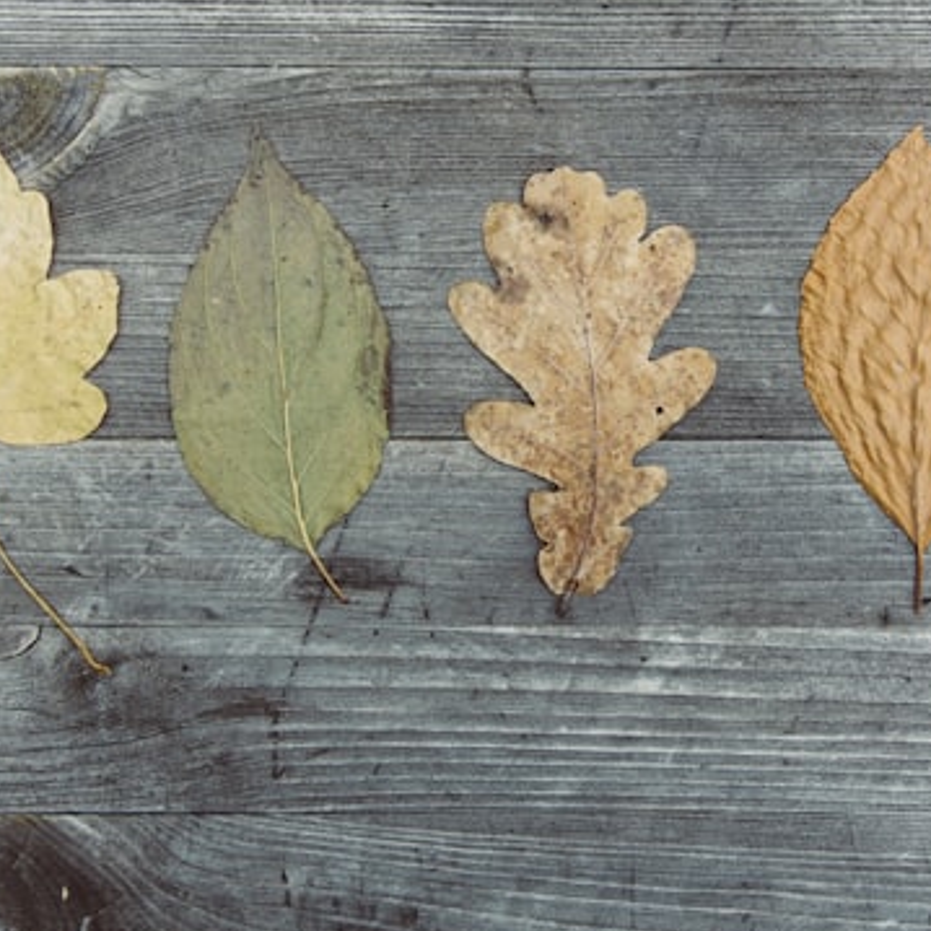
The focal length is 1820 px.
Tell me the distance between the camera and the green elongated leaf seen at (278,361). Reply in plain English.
That's 0.461 metres.
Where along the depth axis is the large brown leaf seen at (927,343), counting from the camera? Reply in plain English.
Roughly 0.461 metres from the viewpoint.
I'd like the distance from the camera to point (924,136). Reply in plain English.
0.471 metres, roughly.
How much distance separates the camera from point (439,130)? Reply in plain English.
0.471 metres from the camera.
